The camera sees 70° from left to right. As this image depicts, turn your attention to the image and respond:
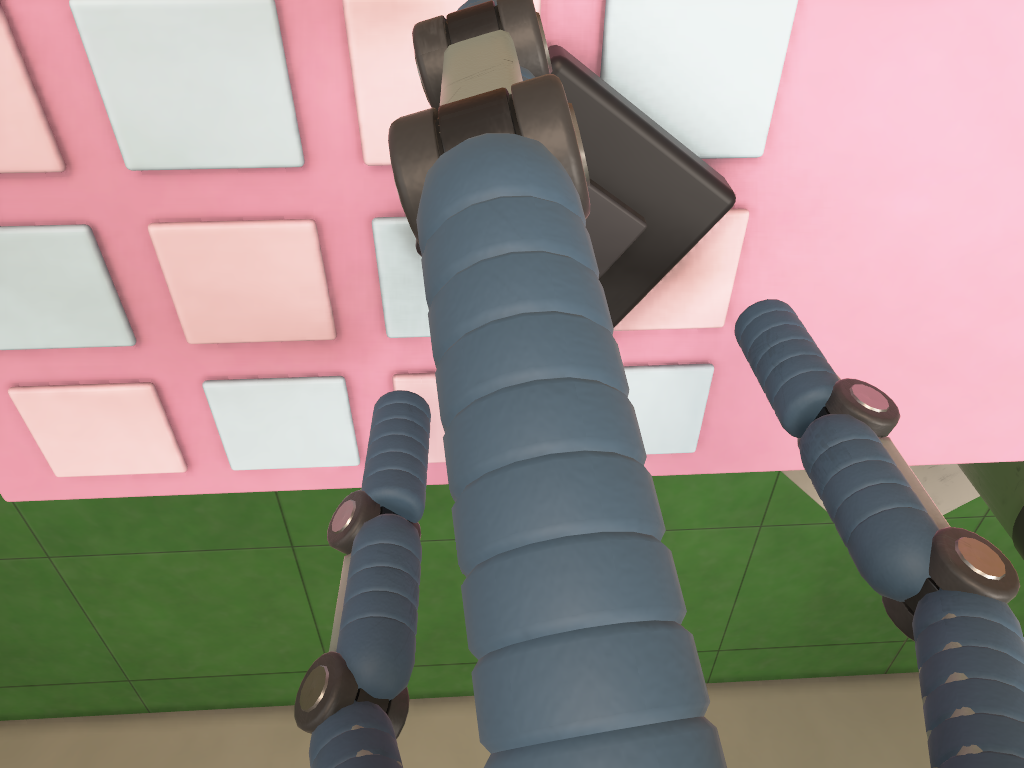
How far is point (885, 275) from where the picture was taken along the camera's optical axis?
0.22 metres

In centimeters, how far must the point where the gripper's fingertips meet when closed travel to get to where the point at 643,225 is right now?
3.2

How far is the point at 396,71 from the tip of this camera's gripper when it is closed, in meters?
0.07

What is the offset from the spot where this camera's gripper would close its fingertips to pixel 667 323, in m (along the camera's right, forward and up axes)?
(0.037, 0.051, -0.002)

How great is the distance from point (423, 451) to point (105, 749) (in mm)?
1935

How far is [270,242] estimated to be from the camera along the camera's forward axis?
7.90 inches

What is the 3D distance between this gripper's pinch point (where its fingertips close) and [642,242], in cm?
3.6

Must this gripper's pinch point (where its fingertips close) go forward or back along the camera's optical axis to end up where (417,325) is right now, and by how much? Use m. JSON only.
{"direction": "forward", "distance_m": 0.046}

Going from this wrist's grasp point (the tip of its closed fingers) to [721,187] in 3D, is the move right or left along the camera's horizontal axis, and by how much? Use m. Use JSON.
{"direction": "right", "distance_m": 0.043}

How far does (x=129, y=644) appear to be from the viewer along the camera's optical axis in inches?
61.47

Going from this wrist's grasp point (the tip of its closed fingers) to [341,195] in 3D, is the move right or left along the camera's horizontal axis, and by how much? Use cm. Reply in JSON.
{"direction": "left", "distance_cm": 5.6}

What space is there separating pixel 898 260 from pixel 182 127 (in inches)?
7.97

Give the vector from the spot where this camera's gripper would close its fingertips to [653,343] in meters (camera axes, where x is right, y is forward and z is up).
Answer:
(0.035, 0.060, -0.008)

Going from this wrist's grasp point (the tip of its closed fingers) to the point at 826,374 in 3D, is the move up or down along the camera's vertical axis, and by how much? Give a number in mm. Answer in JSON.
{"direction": "down", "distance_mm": 19}

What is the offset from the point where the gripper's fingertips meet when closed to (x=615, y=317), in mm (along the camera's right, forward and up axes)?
(19, 35, -2)

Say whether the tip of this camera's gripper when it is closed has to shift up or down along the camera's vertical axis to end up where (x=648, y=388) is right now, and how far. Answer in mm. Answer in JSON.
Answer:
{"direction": "down", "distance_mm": 23}

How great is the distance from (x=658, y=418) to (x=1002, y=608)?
0.450 ft

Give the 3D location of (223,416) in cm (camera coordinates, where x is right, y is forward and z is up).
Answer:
(-9.4, 24.0, -1.1)

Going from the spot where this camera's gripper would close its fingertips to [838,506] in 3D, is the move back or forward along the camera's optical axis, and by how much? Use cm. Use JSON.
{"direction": "back", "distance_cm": 3.2}

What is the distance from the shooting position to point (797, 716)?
1.75m
